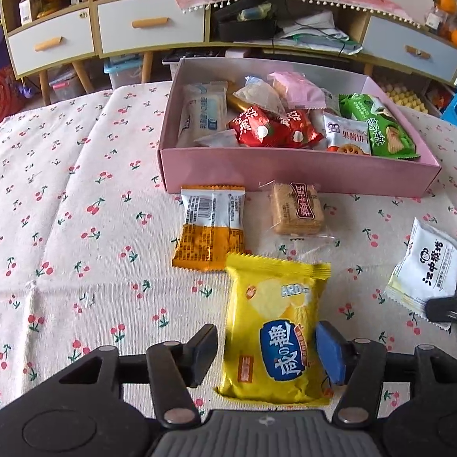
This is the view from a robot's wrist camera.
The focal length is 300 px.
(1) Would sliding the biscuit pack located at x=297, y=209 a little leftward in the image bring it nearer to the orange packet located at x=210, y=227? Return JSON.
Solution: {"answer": "yes"}
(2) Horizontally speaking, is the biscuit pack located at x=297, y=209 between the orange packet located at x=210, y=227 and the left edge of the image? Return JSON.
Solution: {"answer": "no"}
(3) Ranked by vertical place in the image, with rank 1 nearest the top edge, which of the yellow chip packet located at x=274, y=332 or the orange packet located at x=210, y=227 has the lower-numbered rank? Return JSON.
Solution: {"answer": "the orange packet"}
